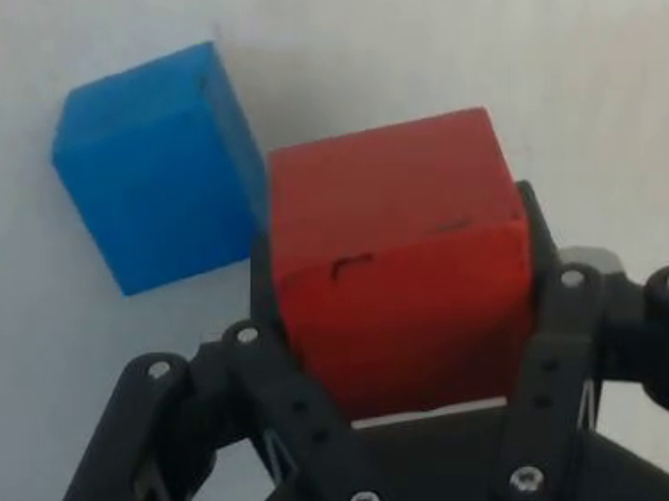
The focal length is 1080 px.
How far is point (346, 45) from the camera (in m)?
0.34
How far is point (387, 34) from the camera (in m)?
0.34
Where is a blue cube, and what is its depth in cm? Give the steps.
Position in the image: (156, 165)
Opposite edges: (125, 72), (198, 273)
Apparent span = √((198 - 125)² + (273 - 72)²) = 214 px
True span ≈ 6.7 cm
Depth = focal length × true span / apparent span = 1080 × 6.7 / 214 = 33.8 cm
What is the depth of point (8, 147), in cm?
35.8
